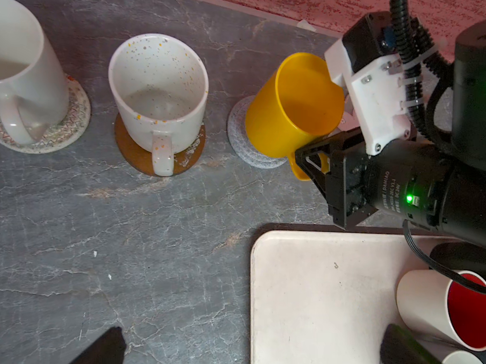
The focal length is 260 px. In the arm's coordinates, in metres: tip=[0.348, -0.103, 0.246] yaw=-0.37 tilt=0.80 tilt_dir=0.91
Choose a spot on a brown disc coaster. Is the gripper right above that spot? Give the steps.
Brown disc coaster: at (132, 154)
Going straight down, the gripper lands at: (197, 294)
Error right in the picture: about -0.086 m
Error up in the picture: about 0.151 m
Picture right, in the arm's axes = (cos(yaw), sin(yaw)) = (cos(-0.37), sin(-0.37)) = (0.932, -0.362)
Picture up, in the arm's axes = (-sin(yaw), cos(yaw)) = (0.362, 0.932)
Move = error right * picture right + error up * picture up = -0.086 * (0.932, -0.362) + 0.151 * (0.362, 0.932) = (-0.025, 0.172) m
Goal = tip + move = (0.348, -0.103) + (-0.025, 0.172) = (0.323, 0.069) m
Length of the move = sqrt((-0.025)^2 + 0.172^2) = 0.174 m
Lined up (within 0.02 m)? 0.174 >= 0.02, so no
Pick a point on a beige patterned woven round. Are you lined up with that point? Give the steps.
Beige patterned woven round: at (65, 130)
Going straight down, the gripper lands at: (197, 294)
Error right in the picture: about -0.164 m
Error up in the picture: about 0.173 m
Picture right, in the arm's axes = (cos(yaw), sin(yaw)) = (cos(-0.37), sin(-0.37)) = (0.932, -0.362)
Picture up, in the arm's axes = (-sin(yaw), cos(yaw)) = (0.362, 0.932)
Move = error right * picture right + error up * picture up = -0.164 * (0.932, -0.362) + 0.173 * (0.362, 0.932) = (-0.090, 0.221) m
Goal = tip + move = (0.348, -0.103) + (-0.090, 0.221) = (0.258, 0.118) m
Length of the move = sqrt((-0.090)^2 + 0.221^2) = 0.239 m
Lined up (within 0.02 m)? 0.239 >= 0.02, so no
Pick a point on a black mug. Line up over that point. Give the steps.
Black mug: at (461, 256)
Going straight down, the gripper lands at: (197, 294)
Error right in the picture: about 0.359 m
Error up in the picture: about 0.043 m
Picture right, in the arm's axes = (cos(yaw), sin(yaw)) = (cos(-0.37), sin(-0.37)) = (0.932, -0.362)
Picture up, in the arm's axes = (-sin(yaw), cos(yaw)) = (0.362, 0.932)
Move = error right * picture right + error up * picture up = 0.359 * (0.932, -0.362) + 0.043 * (0.362, 0.932) = (0.350, -0.090) m
Goal = tip + move = (0.348, -0.103) + (0.350, -0.090) = (0.698, -0.193) m
Length of the move = sqrt(0.350^2 + (-0.090)^2) = 0.361 m
Lined up to begin with (within 0.02 m)? 0.361 >= 0.02, so no
